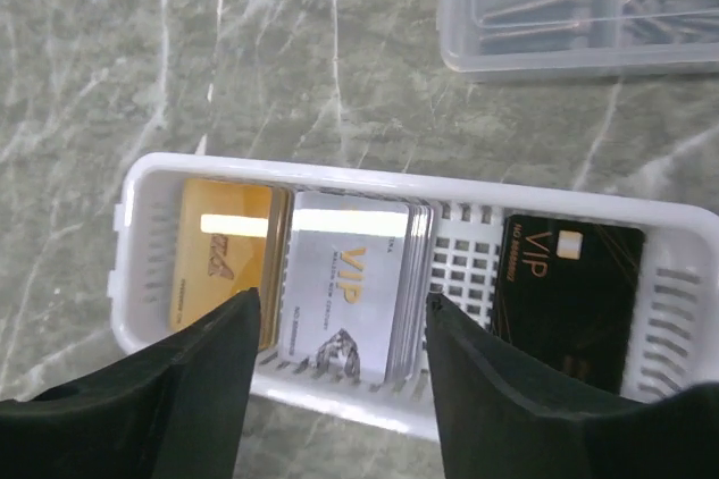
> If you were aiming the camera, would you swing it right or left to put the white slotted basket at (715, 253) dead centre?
right
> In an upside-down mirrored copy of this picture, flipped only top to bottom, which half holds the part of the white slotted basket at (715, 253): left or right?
right
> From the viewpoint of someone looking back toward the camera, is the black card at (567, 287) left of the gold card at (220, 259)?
yes
